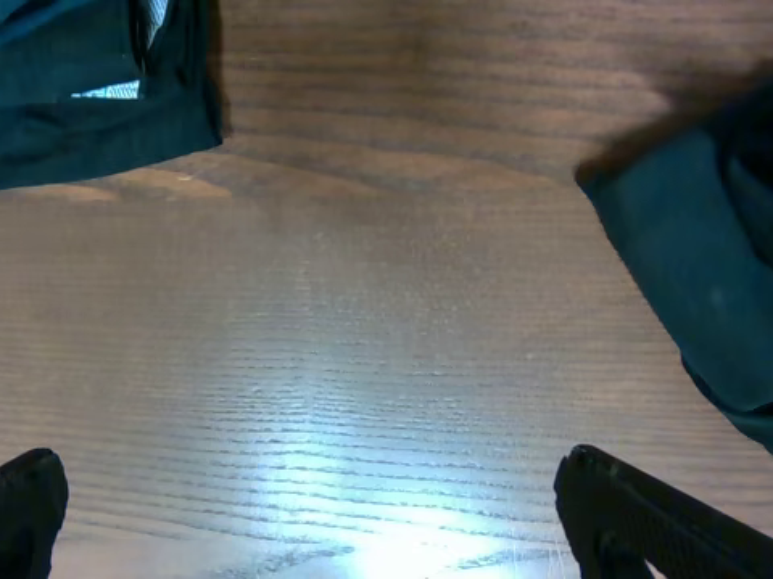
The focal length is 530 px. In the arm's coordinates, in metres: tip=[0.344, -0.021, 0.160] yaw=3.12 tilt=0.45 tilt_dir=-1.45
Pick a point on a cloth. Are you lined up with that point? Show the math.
Cloth: pixel (712, 209)
Where the gripper would land: (335, 354)
Offset right in the image ≈ 0.165 m
Offset up in the image ≈ 0.070 m
Image right, in the arm's axes = (cos(yaw), sin(yaw)) = (cos(3.12), sin(3.12)) = (-1.000, 0.022)
Image up, in the arm's axes = (-sin(yaw), cos(yaw)) = (-0.022, -1.000)
Move = offset right × image right + offset up × image up = 0.165 × (-1.000, 0.022) + 0.070 × (-0.022, -1.000) = (-0.167, -0.066) m
New position = tip + move = (0.344, -0.021) + (-0.167, -0.066) = (0.177, -0.087) m
Distance to move = √((-0.167)² + (-0.066)²) = 0.180 m
Lined up (within 0.02 m)? 0.180 ≥ 0.02, so no
